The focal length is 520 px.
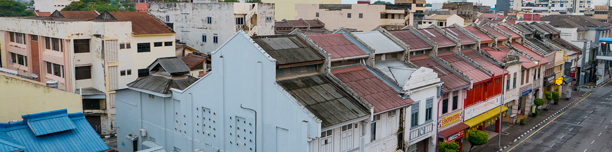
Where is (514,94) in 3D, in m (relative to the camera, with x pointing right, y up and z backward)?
(20.95, -1.90, -52.12)

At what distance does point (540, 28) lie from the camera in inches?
2837

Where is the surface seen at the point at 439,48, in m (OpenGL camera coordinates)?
(11.92, 2.50, -46.50)

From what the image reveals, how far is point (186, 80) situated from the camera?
3797cm

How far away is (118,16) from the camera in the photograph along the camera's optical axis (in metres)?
54.9

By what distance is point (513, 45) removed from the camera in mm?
60812

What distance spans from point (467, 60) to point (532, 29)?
26504 millimetres

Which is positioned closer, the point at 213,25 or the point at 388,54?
the point at 388,54

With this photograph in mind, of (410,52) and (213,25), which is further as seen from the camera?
(213,25)

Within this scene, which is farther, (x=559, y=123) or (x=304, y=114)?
(x=559, y=123)

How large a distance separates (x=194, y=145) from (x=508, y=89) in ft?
103

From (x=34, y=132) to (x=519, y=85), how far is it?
144ft

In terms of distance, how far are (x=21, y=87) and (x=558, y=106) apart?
2317 inches

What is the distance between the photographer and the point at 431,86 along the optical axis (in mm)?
36750

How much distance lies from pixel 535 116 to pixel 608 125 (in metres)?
7.14

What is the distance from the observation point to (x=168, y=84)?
36531mm

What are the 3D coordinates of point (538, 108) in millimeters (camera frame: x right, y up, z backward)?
(27216, -3789, -60656)

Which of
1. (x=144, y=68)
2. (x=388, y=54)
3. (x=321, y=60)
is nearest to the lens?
(x=321, y=60)

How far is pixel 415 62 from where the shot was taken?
140 ft

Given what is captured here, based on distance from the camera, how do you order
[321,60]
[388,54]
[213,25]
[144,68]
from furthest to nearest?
[213,25] > [144,68] > [388,54] > [321,60]

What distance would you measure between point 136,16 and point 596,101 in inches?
2277

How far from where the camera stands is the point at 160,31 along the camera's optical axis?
2028 inches

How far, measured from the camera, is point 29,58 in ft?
171
